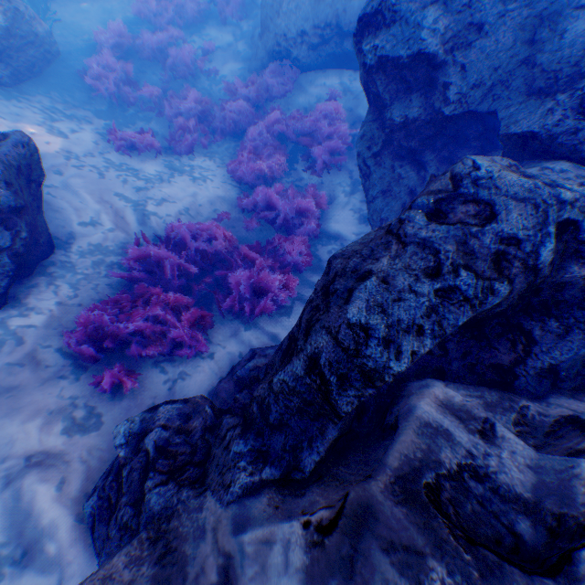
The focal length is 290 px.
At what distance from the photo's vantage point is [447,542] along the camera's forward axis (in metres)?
1.36

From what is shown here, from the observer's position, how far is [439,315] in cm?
194

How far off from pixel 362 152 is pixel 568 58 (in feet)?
9.86

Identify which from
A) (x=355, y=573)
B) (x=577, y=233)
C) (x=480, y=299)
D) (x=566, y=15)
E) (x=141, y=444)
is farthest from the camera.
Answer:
(x=566, y=15)

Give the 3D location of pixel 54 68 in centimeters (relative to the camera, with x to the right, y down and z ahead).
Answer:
(-728, -686, 894)

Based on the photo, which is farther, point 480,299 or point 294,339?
point 294,339

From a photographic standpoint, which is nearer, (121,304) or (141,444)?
(141,444)

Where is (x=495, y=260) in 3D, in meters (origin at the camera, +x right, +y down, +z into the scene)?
(1.45, -0.23, 2.08)

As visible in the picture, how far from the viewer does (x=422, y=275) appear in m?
2.08

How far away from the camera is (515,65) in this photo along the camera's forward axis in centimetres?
416

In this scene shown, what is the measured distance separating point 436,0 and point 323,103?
15.7 feet

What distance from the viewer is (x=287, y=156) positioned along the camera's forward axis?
8.38 metres

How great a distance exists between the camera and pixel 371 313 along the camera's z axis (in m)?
1.98

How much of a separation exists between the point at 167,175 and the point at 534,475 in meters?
8.51

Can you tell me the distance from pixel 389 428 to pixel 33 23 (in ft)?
42.8

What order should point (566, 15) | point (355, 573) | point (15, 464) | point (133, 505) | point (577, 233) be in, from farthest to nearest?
point (566, 15) > point (15, 464) > point (133, 505) > point (577, 233) > point (355, 573)

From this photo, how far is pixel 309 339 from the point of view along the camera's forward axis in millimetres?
2242

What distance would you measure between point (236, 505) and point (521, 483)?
1.80m

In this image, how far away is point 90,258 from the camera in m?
5.41

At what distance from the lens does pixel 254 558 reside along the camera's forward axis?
158cm

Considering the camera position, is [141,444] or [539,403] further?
[141,444]

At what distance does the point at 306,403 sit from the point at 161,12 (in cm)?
1448

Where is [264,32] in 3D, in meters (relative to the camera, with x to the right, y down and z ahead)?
(-0.85, -7.89, 8.88)
